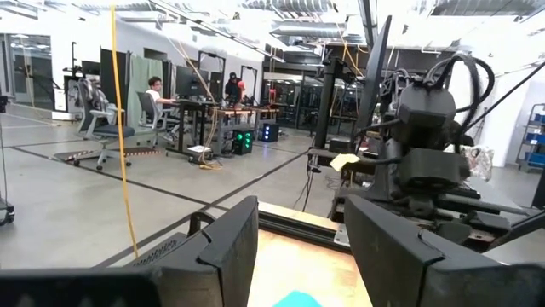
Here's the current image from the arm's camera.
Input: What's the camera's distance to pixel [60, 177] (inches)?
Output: about 121.3 in
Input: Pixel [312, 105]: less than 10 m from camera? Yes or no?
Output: yes
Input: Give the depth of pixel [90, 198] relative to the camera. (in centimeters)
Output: about 269.9 cm
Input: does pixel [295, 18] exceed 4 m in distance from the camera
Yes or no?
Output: yes
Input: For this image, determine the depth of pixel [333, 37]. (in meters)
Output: about 5.629 m
